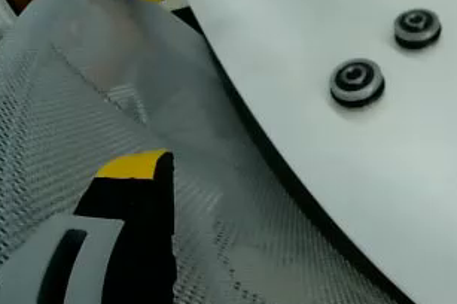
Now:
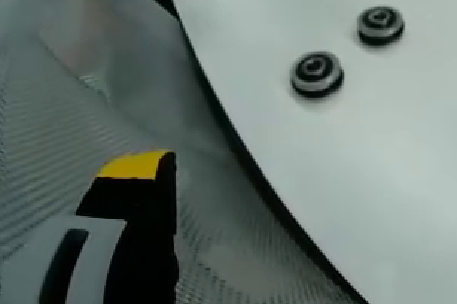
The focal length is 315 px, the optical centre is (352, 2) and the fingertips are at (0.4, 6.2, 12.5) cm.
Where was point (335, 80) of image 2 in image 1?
[377, 88]
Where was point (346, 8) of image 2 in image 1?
[377, 13]
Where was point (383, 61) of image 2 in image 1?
[421, 66]
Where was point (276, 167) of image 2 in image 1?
[317, 179]
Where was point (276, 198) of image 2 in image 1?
[318, 209]
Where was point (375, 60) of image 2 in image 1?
[414, 64]
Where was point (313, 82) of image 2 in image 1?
[354, 91]
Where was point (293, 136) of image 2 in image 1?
[335, 146]
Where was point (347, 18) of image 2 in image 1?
[382, 23]
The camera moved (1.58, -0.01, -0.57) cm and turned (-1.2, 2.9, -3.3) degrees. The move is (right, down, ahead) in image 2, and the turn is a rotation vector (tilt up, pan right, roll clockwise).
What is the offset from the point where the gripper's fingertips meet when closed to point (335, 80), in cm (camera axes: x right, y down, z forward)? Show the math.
Same point in image 1: (377, 88)
Lens distortion: small
With the camera's turn undone = (377, 88) rotated by (1.2, -2.9, 3.3) degrees = (356, 82)
Shift in x = 356 − 335 = 21 px
Pixels from centre = 356 − 352 = 4 px
Depth = (focal length × move right − pixels from centre × move ahead) ÷ shift = (315 × 1.58 − 4 × (-0.57)) ÷ 21 = (497.7 − (-2.28)) ÷ 21 = 499.98 ÷ 21 = 23.8 cm
Right of the camera = (x − centre x) × depth ÷ focal length = (335 − 352) × 23.8 ÷ 315 = -1.3 cm
Down from the camera = (y − centre y) × depth ÷ focal length = (80 − 2) × 23.8 ÷ 315 = 5.9 cm
Offset = (right, down, depth) − fingertips = (-1.3, 5.9, 23.8) − (0.4, 6.2, 12.5) = (-1.7, -0.3, 11.3) cm
Is that point where the fingertips would close? no
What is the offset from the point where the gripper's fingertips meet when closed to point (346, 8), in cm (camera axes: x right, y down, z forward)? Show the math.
Same point in image 1: (377, 13)
Lens distortion: small
With the camera's turn undone = (377, 13) rotated by (1.2, -2.9, 3.3) degrees = (361, 7)
Shift in x = 361 − 346 = 15 px
Pixels from centre = 361 − 352 = 9 px
Depth = (focal length × move right − pixels from centre × move ahead) ÷ shift = (315 × 1.58 − 9 × (-0.57)) ÷ 15 = (497.7 − (-5.13)) ÷ 15 = 502.83 ÷ 15 = 33.5 cm
Right of the camera = (x − centre x) × depth ÷ focal length = (346 − 352) × 33.5 ÷ 315 = -0.6 cm
Down from the camera = (y − centre y) × depth ÷ focal length = (8 − 2) × 33.5 ÷ 315 = 0.6 cm
Offset = (right, down, depth) − fingertips = (-0.6, 0.6, 33.5) − (0.4, 6.2, 12.5) = (-1.0, -5.6, 21.0) cm
Is that point where the fingertips would close? no
